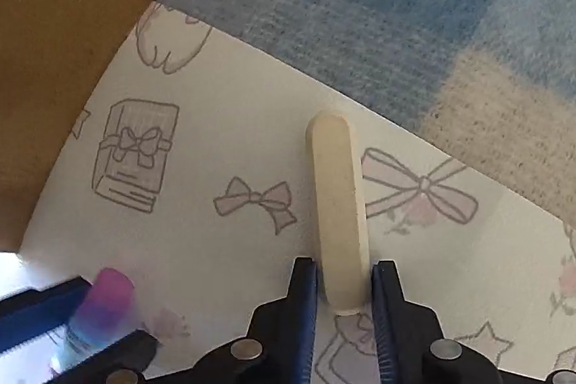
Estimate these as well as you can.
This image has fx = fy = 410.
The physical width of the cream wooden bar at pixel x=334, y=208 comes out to 1.7 cm.
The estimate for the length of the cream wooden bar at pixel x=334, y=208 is 6.6 cm.
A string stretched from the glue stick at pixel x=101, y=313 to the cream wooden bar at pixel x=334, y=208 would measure 9.6 cm.
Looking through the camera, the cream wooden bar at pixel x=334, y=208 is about 12.5 cm away.
